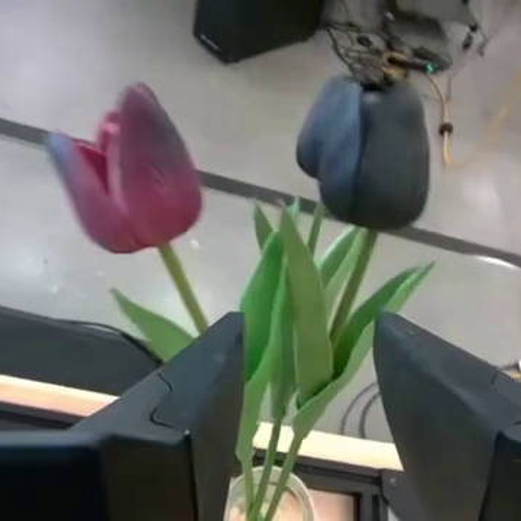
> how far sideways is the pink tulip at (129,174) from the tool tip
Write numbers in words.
Left five centimetres.
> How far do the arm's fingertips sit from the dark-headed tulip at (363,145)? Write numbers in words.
Six centimetres.
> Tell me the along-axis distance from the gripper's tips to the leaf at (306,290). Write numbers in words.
Six centimetres.
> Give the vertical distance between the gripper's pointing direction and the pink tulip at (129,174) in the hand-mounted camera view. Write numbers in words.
Up three centimetres.
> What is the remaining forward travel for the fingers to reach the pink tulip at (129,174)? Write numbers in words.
Three centimetres.
